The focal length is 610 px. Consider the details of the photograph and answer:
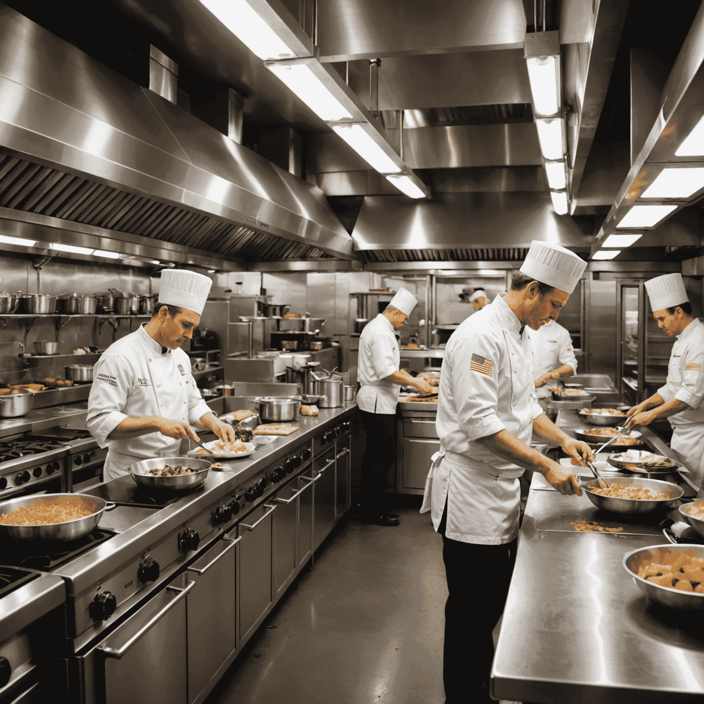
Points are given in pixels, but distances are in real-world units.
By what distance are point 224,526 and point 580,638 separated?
173cm

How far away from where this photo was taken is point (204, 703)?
2584 mm

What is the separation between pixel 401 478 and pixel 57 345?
124 inches

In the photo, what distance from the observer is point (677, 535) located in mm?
1911

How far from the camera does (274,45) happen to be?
217cm

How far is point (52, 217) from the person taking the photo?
397cm

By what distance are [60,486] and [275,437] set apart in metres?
1.36

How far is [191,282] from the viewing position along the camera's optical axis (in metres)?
2.87

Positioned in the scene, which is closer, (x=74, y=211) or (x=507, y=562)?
(x=507, y=562)

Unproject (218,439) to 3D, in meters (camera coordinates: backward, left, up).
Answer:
(-3.58, 0.78, -0.51)

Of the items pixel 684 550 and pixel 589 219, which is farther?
pixel 589 219

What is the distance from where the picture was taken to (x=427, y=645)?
10.3 ft

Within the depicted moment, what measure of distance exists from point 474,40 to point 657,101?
84 centimetres

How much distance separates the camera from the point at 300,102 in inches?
198

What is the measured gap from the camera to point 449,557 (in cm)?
237

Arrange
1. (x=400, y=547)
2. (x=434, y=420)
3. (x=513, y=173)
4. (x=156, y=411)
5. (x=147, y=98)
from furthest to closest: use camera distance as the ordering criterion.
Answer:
1. (x=513, y=173)
2. (x=434, y=420)
3. (x=400, y=547)
4. (x=147, y=98)
5. (x=156, y=411)

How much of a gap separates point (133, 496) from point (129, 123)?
1875mm

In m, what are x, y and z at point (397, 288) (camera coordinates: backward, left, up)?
(-8.48, -0.62, 0.88)

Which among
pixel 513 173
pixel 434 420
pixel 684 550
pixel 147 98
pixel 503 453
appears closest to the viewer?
pixel 684 550

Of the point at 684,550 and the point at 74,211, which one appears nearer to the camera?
the point at 684,550

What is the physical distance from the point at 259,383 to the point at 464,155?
2786mm

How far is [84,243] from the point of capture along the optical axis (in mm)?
4609

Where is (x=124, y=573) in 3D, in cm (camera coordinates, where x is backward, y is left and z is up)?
(-193, 72, -70)
